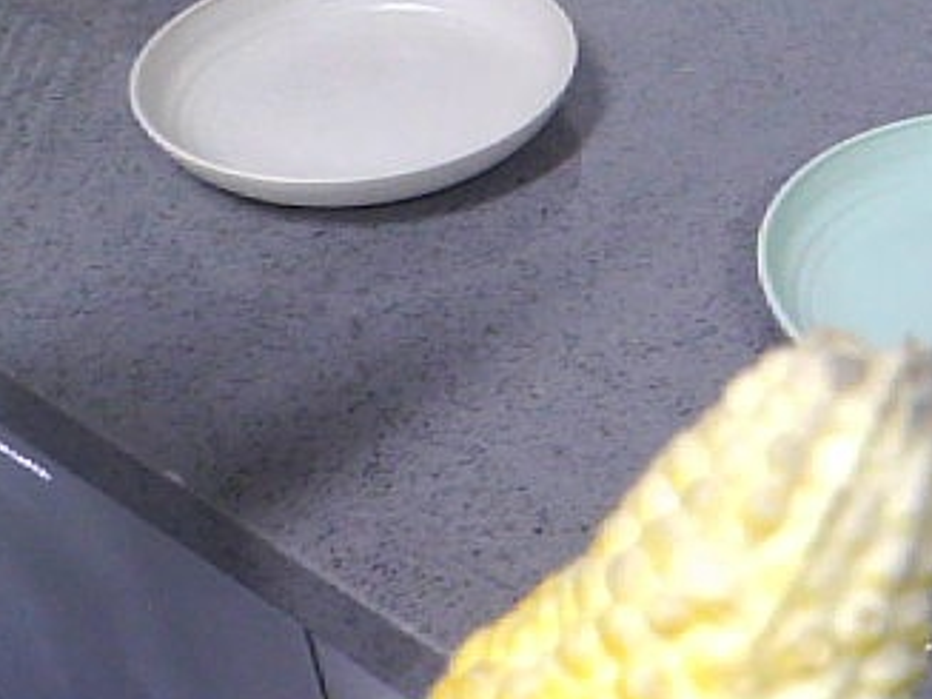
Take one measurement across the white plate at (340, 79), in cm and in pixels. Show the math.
True span ~ 19.8 cm
Edges: (132, 79), (568, 79)
Apparent span = 568 - 132 = 436 px
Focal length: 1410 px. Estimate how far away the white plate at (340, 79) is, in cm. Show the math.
Depth = focal length * true span / apparent span = 1410 * 19.8 / 436 = 64.0 cm
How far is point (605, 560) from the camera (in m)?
0.097
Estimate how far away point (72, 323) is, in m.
0.566
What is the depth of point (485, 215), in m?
0.585
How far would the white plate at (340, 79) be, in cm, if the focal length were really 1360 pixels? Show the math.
Depth = focal length * true span / apparent span = 1360 * 19.8 / 436 = 61.8 cm
